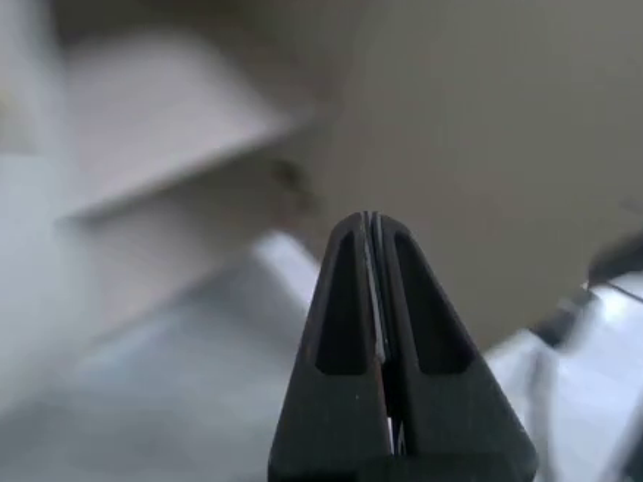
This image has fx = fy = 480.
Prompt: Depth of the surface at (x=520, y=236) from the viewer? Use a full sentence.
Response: The surface at (x=520, y=236) appears at a camera distance of 59.2 centimeters.

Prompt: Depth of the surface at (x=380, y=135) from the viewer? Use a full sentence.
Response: The surface at (x=380, y=135) appears at a camera distance of 64.6 centimeters.

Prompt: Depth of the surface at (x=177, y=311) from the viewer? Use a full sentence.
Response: The surface at (x=177, y=311) appears at a camera distance of 87.3 centimeters.

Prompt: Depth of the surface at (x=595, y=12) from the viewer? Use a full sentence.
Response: The surface at (x=595, y=12) appears at a camera distance of 42.4 centimeters.

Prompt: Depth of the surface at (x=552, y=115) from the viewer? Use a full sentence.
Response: The surface at (x=552, y=115) appears at a camera distance of 49.3 centimeters.

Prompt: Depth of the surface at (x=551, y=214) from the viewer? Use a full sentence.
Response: The surface at (x=551, y=214) appears at a camera distance of 55.2 centimeters.

